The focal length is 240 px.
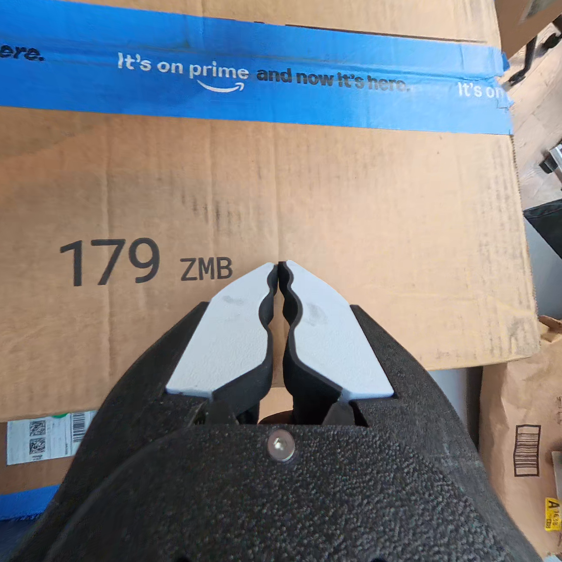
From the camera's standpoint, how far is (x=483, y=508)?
4.5 cm

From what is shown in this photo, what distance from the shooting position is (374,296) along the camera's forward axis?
0.499 ft

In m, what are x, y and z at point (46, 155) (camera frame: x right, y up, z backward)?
(-0.134, 0.072, -0.135)

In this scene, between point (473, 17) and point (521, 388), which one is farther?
point (521, 388)

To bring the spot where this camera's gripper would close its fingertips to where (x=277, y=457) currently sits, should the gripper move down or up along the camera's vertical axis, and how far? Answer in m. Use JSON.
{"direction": "down", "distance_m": 0.049}

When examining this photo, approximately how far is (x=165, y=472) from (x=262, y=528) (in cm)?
2.0

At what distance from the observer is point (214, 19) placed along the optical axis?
0.154m

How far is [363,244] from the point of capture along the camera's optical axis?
6.04 inches

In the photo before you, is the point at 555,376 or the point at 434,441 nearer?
the point at 434,441

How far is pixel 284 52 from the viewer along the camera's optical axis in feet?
0.518

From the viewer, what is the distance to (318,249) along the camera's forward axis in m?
0.150

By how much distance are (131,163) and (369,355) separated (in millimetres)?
164

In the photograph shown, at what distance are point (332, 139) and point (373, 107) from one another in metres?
0.039

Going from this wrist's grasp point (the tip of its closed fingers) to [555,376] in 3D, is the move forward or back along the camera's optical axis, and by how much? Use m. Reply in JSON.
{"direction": "forward", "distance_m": 0.202}

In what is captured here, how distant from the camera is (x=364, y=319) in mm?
89

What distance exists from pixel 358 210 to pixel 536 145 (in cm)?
204.6

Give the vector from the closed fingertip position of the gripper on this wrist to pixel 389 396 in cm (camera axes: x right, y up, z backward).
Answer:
(3.0, -4.0, 8.0)

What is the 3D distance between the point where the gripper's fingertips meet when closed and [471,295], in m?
0.132

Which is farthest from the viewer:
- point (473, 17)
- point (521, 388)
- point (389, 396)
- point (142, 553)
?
point (521, 388)

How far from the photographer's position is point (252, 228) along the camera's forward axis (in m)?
0.146

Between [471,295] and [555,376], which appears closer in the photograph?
[471,295]

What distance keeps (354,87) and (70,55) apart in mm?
177

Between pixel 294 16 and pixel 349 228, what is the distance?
0.151 meters

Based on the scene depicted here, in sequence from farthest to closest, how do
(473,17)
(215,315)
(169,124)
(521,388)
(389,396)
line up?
(521,388) > (473,17) > (169,124) > (215,315) > (389,396)

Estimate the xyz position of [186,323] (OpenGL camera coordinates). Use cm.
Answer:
(-3.4, -1.5, -8.5)

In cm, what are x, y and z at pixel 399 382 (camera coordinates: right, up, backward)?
(3.4, -2.9, -6.7)

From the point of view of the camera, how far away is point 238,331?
8.2 centimetres
